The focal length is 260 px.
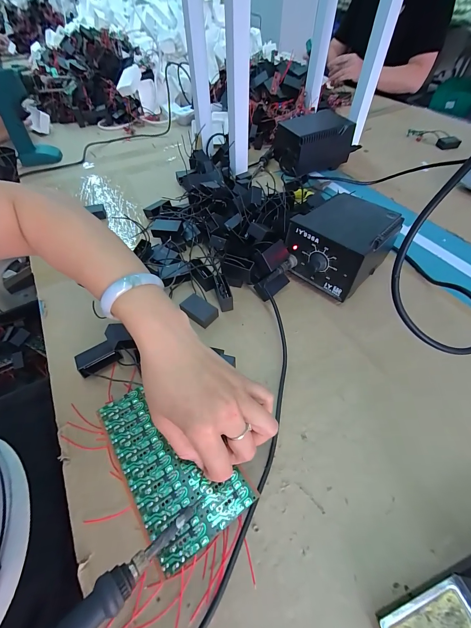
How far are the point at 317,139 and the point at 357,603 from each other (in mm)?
707

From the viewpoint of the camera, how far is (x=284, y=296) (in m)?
0.395

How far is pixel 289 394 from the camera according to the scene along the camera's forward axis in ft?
0.986

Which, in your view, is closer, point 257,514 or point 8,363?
point 257,514

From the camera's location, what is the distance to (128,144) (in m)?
0.757

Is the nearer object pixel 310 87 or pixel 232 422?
pixel 232 422

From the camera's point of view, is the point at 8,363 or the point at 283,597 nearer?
the point at 283,597

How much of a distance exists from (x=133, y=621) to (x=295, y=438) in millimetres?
188

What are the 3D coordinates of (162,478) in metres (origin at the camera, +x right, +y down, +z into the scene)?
(-0.068, 0.152, 0.245)

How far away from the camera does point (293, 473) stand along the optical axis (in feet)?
0.846

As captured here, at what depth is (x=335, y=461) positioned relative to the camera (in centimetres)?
26.5

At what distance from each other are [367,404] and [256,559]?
18.1 centimetres

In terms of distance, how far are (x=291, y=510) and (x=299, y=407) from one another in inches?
3.72

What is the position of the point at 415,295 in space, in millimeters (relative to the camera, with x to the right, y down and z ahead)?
(272, -28, 401)

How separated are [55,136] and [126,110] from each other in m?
0.232

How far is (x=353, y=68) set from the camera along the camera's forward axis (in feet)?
3.207

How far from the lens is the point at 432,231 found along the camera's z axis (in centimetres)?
48.2

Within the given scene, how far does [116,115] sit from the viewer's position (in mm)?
839

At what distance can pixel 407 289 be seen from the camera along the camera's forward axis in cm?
40.3

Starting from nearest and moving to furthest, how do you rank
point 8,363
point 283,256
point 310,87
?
point 283,256, point 310,87, point 8,363

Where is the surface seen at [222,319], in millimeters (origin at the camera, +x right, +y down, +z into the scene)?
(-19, 7, 374)

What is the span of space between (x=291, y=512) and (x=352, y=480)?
0.067 metres

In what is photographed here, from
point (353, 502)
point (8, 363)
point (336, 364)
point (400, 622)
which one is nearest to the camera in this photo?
point (400, 622)
